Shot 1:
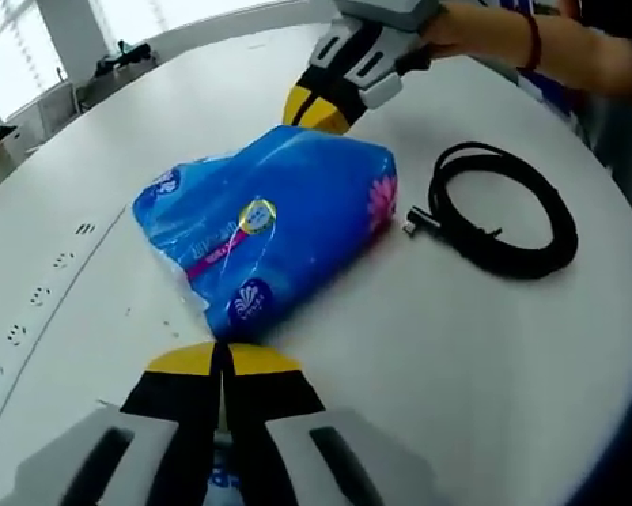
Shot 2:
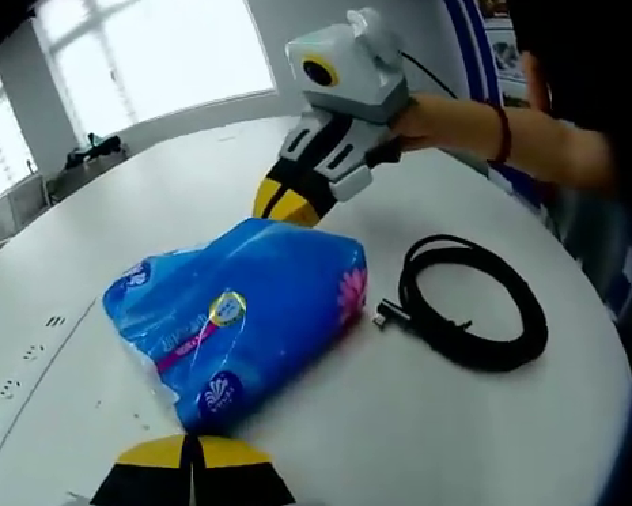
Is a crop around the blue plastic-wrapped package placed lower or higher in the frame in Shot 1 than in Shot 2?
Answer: higher
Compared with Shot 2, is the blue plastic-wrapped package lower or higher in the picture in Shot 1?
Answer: higher
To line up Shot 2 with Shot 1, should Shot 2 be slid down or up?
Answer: up
